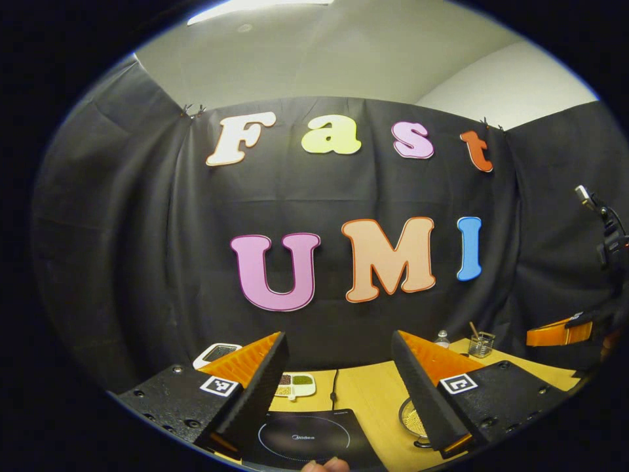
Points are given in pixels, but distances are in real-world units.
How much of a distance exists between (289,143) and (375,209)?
0.43m

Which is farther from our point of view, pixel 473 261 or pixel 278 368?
pixel 473 261

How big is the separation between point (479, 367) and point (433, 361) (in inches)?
1.13

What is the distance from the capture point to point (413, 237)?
676mm

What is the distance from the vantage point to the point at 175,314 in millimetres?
642

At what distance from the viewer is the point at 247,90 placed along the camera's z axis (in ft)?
4.70

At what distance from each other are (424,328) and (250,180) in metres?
0.93

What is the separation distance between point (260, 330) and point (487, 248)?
3.308 feet

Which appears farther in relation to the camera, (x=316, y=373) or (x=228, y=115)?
(x=228, y=115)

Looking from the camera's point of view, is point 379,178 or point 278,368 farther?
point 379,178

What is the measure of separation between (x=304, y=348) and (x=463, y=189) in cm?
96.1

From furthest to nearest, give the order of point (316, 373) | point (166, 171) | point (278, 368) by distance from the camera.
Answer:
point (166, 171) → point (316, 373) → point (278, 368)

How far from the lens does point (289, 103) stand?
0.78m

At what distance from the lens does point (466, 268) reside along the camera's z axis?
675 millimetres

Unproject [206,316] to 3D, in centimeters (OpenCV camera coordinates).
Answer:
(-42.2, 34.1, 66.6)

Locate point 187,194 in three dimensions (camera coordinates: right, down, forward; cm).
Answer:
(-51.8, -18.9, 71.7)

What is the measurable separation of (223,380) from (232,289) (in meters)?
0.68

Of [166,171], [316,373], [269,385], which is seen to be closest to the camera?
[269,385]

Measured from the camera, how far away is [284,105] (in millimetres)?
774

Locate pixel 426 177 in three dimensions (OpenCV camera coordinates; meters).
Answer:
(0.427, -0.261, 0.702)

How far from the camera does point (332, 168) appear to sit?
2.329 ft

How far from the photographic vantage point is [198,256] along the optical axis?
68.8 cm

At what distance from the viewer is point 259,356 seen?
0.343ft
